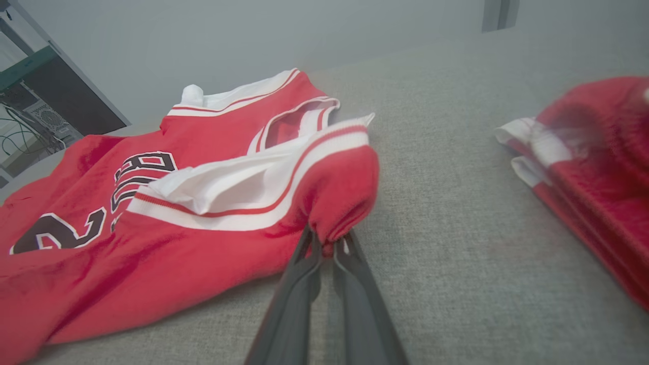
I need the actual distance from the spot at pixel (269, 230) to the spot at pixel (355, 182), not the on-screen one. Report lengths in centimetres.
The segment joining the spot at pixel (269, 230) and the spot at pixel (355, 182) has a length of 5.6 cm.

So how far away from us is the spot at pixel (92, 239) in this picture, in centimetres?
The distance between the lens and the spot at pixel (92, 239) is 17.3 cm.

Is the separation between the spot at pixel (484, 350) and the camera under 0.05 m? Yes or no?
No.

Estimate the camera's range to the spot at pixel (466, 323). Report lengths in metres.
Relative to the camera, the spot at pixel (466, 323) sits at a depth of 0.091 m.

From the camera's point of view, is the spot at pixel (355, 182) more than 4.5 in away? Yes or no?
No.

